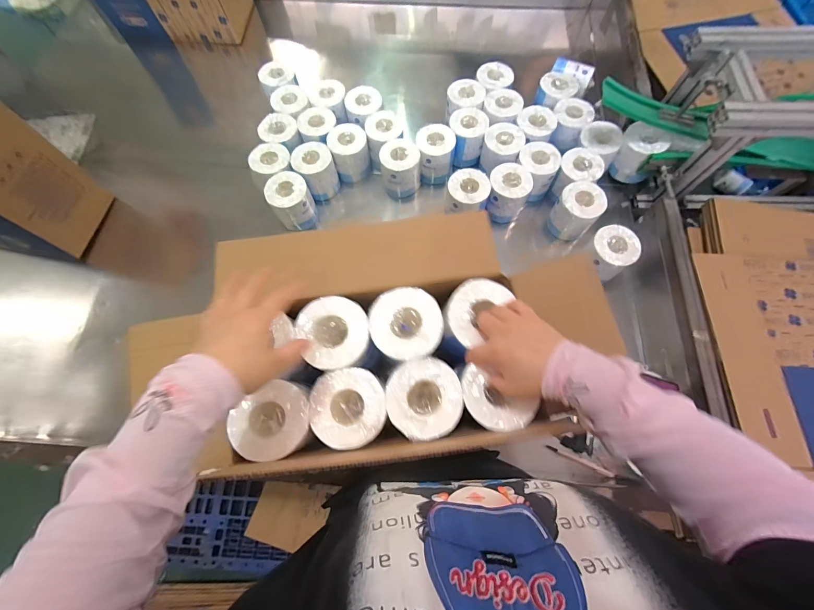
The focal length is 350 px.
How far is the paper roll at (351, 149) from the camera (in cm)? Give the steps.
Edges: (339, 124), (362, 180)
Actual span ≈ 16.0 cm
Span in the image = √((362 - 339)² + (180 - 124)²) = 61 px
Depth = focal length × actual span / span in the image = 350 × 16.0 / 61 = 91.8 cm
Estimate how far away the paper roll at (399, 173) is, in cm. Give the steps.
Edges: (399, 138), (399, 200)
Actual span ≈ 15.9 cm
Span in the image = 200 - 138 = 62 px
Depth = focal length × actual span / span in the image = 350 × 15.9 / 62 = 89.8 cm
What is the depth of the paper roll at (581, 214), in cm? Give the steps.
Edges: (597, 185), (553, 236)
Actual span ≈ 16.1 cm
Span in the image = √((597 - 553)² + (236 - 185)²) = 67 px
Depth = focal length × actual span / span in the image = 350 × 16.1 / 67 = 84.1 cm
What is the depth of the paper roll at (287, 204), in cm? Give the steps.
Edges: (278, 172), (304, 230)
Actual span ≈ 15.7 cm
Span in the image = √((304 - 278)² + (230 - 172)²) = 64 px
Depth = focal length × actual span / span in the image = 350 × 15.7 / 64 = 85.9 cm
